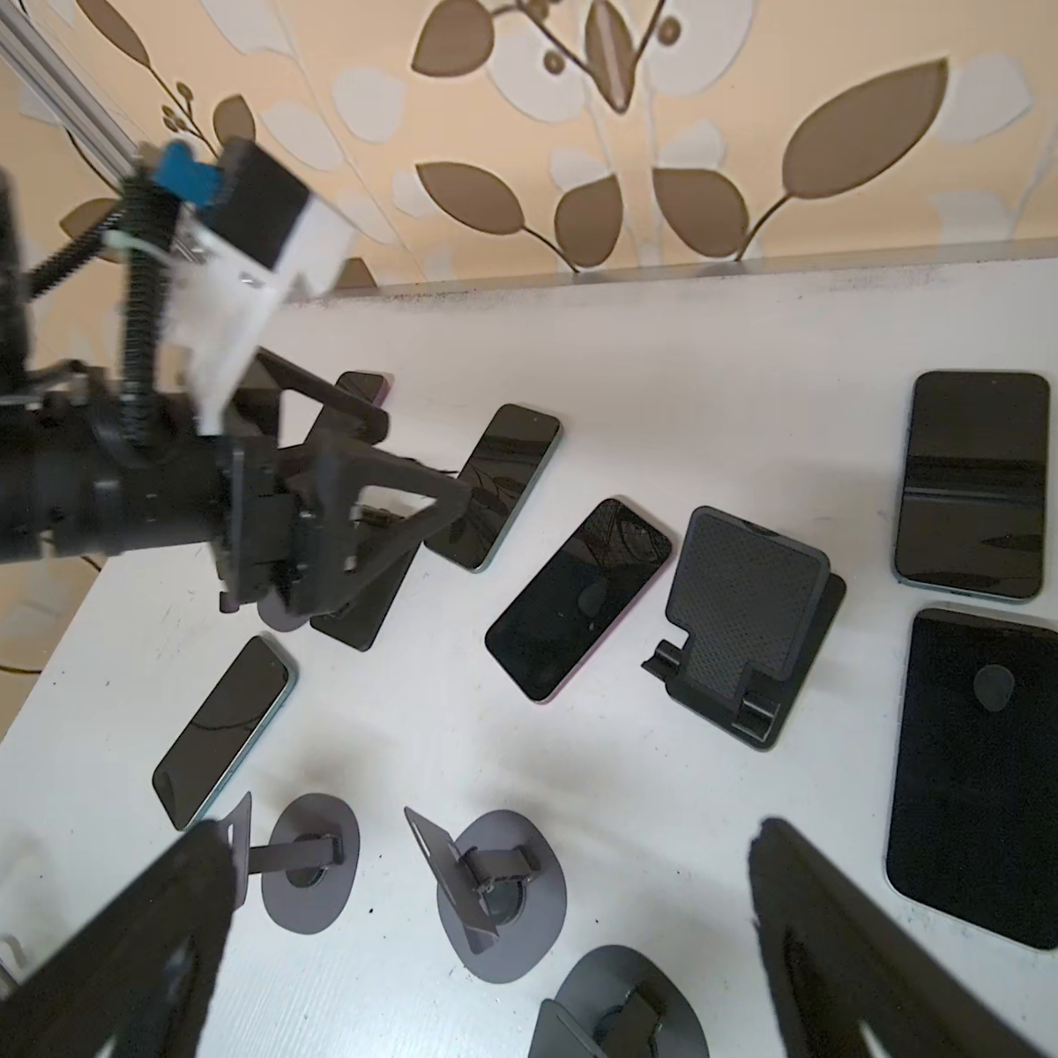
Find which of the phone located at [972, 497] and the black stand located at [755, 592] lies farther from the camera.
a. the black stand
b. the phone
b. the phone
Determine the length of the phone located at [972, 497].
a. 0.231 m
b. 0.145 m
b. 0.145 m
